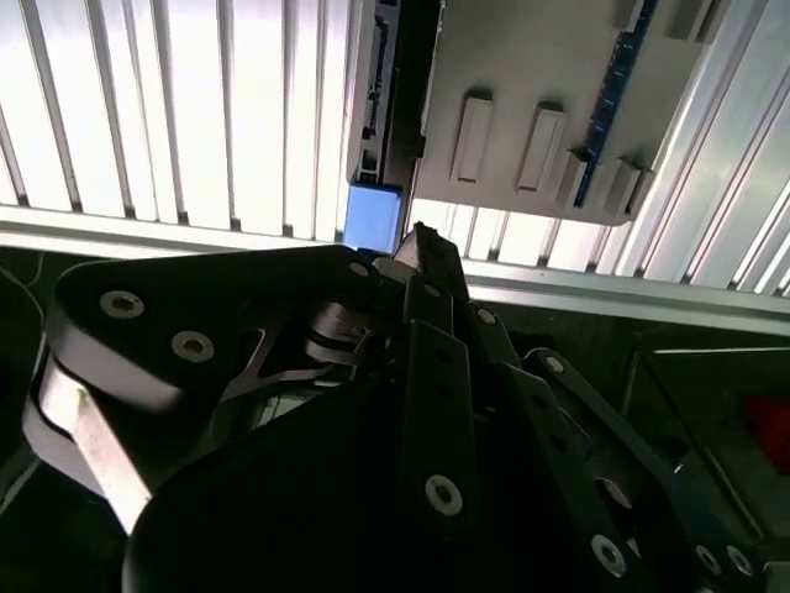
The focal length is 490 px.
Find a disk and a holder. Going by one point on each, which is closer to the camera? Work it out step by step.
Disk: pixel (374, 216), depth ≈ 19.4 cm
Holder: pixel (532, 73), depth ≈ 30.1 cm
Compare the depths: 19.4 < 30.1
Closer: disk
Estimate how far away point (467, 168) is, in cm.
32.7
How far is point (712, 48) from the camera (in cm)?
29.6
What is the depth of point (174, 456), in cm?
7.0
